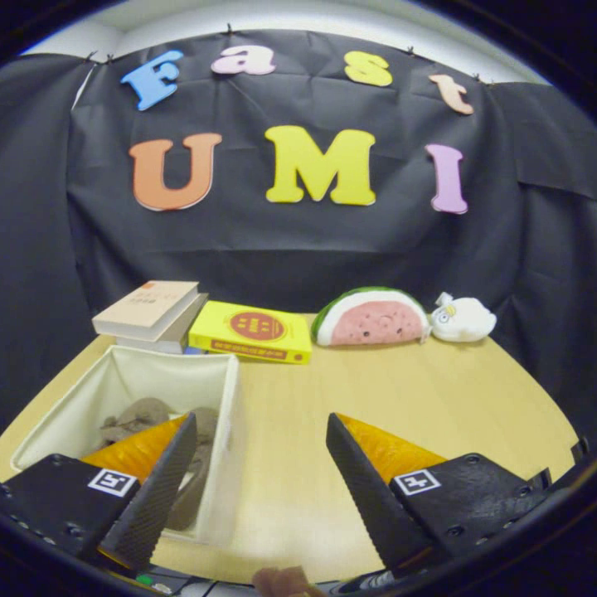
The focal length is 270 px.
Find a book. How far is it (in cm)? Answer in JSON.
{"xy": [245, 330], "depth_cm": 58.9}
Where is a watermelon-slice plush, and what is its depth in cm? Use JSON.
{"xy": [374, 316], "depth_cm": 58.9}
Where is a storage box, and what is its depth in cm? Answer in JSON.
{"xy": [190, 380], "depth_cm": 33.5}
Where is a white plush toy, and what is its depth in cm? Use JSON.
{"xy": [463, 320], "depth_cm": 57.6}
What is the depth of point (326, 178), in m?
0.768
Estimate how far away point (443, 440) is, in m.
0.313
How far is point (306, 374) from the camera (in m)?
0.530
